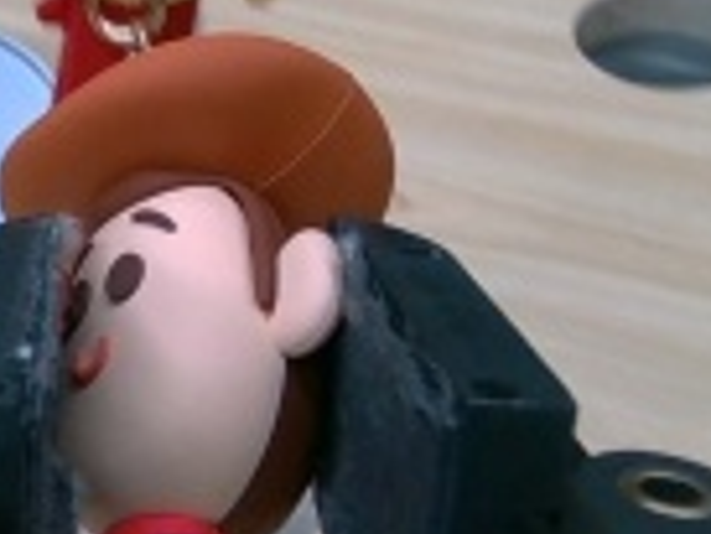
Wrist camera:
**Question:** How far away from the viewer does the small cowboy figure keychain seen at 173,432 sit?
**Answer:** Around 92 mm

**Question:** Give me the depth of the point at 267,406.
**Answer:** Around 97 mm

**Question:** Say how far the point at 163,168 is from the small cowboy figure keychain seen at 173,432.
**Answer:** Around 31 mm

